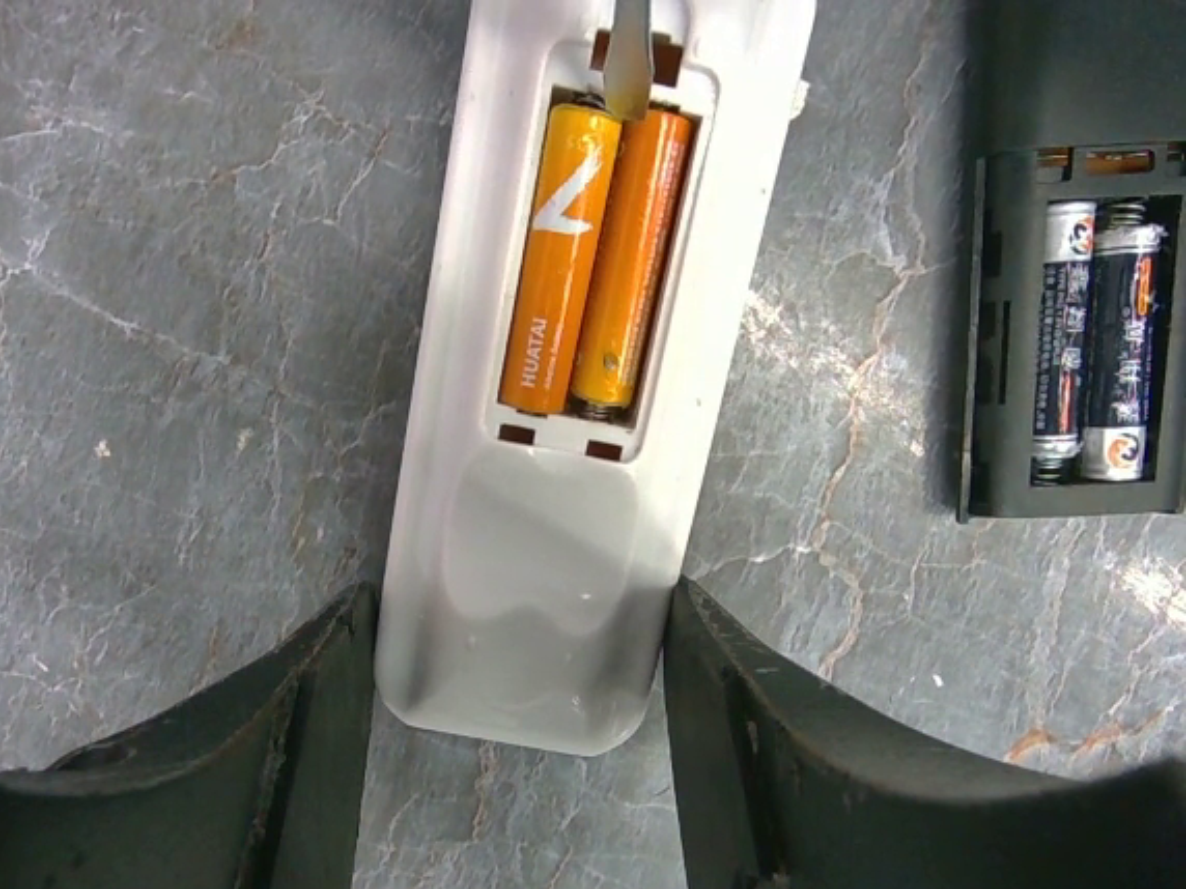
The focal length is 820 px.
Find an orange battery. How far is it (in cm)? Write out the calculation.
Pixel: (579, 146)
Opposite edges: (527, 412), (588, 109)
Span in pixels = √((588 - 527)² + (412 - 109)²) = 309 px
Physical span ≈ 4.5 cm
Distance from the camera = focal length · physical span / span in pixels = 820 · 4.5 / 309 = 11.9 cm
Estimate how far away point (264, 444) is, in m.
0.147
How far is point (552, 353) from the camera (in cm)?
12.5
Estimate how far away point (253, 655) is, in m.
0.154
